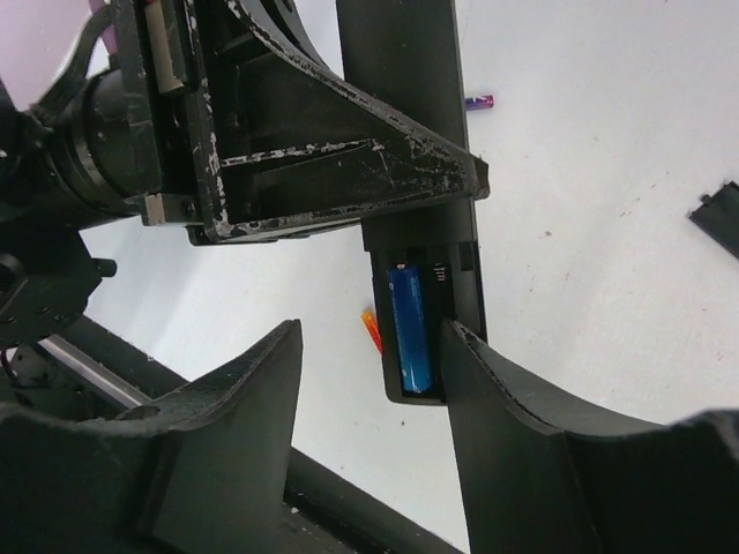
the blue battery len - 4.1 centimetres.
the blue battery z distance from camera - 14.3 centimetres.
